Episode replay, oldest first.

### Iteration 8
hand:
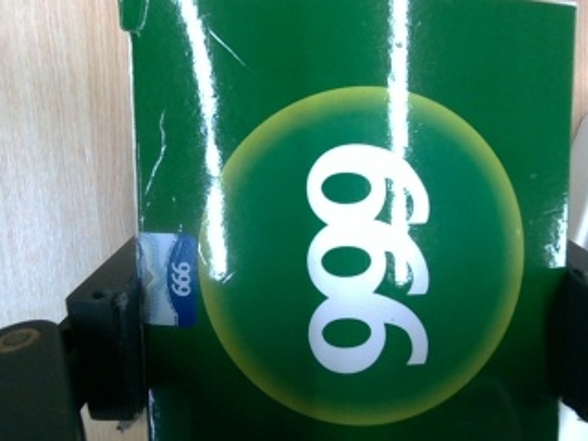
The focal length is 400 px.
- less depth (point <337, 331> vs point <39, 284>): Point <337, 331>.
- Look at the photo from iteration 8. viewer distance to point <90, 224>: 0.136 metres.

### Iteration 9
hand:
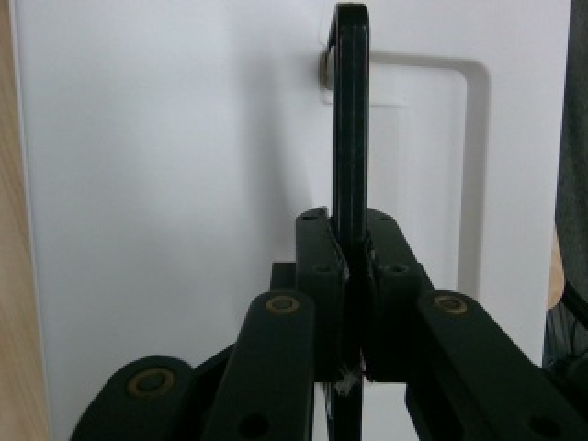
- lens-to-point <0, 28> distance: 0.243 metres.
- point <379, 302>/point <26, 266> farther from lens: Point <26, 266>.
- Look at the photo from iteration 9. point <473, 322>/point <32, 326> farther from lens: Point <32, 326>.
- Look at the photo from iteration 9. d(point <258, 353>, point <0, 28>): 0.283 metres.
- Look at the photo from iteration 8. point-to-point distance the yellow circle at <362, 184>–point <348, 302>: 0.021 metres.
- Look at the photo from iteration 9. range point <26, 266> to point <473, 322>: 0.275 metres.
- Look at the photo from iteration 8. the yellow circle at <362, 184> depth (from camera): 0.070 metres.
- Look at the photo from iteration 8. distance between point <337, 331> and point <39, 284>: 0.112 metres.
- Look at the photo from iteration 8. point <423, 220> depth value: 0.071 metres.
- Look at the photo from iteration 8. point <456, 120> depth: 0.069 metres.
